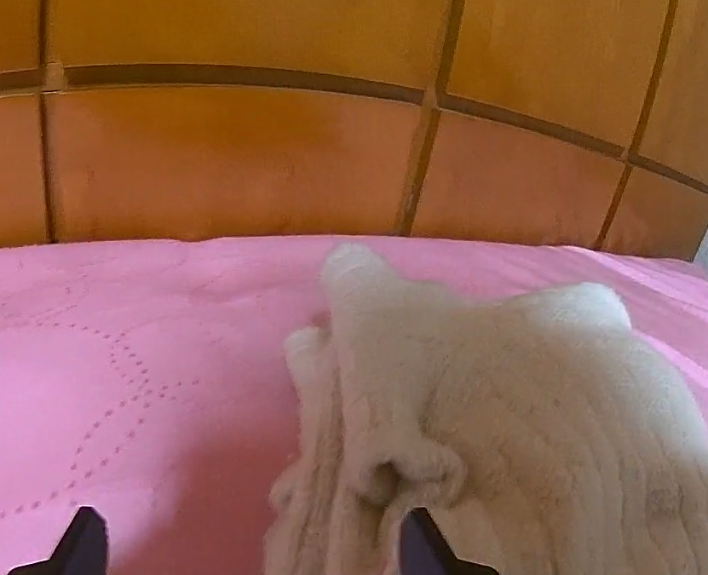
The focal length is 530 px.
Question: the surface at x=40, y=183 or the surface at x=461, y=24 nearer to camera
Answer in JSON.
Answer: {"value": "surface at x=40, y=183"}

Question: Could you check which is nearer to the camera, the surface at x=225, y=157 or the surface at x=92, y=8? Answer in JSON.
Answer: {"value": "surface at x=92, y=8"}

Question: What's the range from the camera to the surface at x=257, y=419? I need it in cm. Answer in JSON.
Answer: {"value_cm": 29.5}

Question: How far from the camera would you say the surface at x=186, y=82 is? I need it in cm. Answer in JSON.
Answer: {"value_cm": 43.3}

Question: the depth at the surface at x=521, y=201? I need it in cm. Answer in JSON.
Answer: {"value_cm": 66.1}

